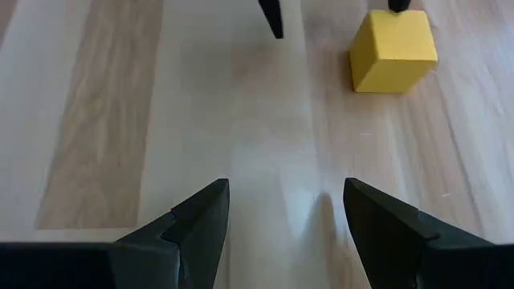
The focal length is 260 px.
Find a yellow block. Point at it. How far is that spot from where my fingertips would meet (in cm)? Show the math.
Where the fingertips would meet: pixel (285, 189), depth: about 10.9 cm
Yellow block: pixel (393, 53), depth: about 12.2 cm
Ahead = object depth - fingertip depth = 12.2 - 10.9 = 1.3 cm
Right of the fingertips: about 5.2 cm
Down from the fingertips: about -6.2 cm
Distance = sqrt(ahead^2 + right^2 + down^2) = sqrt(1.3^2 + 5.2^2 + (-6.2)^2) = 8.2 cm
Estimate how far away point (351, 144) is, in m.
0.14
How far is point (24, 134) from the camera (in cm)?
13.3
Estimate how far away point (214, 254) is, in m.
0.09
